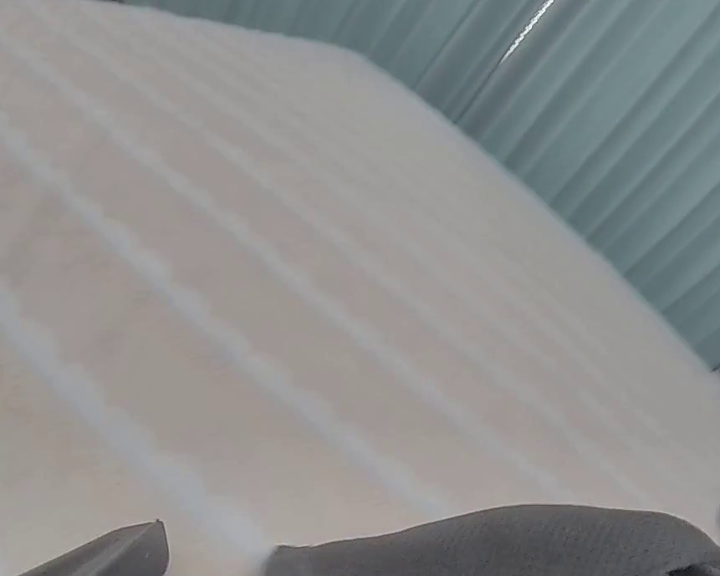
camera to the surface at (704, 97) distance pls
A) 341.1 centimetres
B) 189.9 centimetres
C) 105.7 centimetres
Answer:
C
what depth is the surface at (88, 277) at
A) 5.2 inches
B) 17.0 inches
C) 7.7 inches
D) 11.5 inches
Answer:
C
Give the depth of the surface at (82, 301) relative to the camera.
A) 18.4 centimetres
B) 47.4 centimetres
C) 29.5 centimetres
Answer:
A
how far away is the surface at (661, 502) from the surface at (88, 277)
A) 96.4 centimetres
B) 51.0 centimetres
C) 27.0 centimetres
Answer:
B
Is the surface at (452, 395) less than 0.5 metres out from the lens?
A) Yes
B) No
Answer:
A
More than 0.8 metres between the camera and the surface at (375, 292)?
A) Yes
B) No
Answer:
B
